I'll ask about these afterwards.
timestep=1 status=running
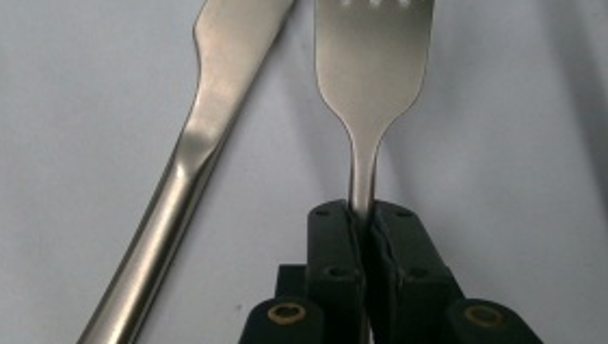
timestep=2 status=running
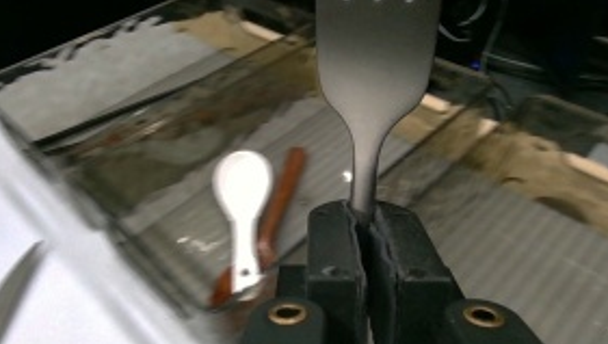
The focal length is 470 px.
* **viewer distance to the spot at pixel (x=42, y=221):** 0.377 meters
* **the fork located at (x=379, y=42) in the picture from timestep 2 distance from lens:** 0.093 meters
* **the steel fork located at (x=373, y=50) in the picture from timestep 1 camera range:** 0.093 meters
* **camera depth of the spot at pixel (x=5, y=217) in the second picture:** 0.386 meters
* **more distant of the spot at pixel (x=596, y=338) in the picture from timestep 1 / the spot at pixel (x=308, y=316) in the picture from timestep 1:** The spot at pixel (x=596, y=338) in the picture from timestep 1
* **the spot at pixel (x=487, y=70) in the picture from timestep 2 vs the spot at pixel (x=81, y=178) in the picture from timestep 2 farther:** The spot at pixel (x=487, y=70) in the picture from timestep 2
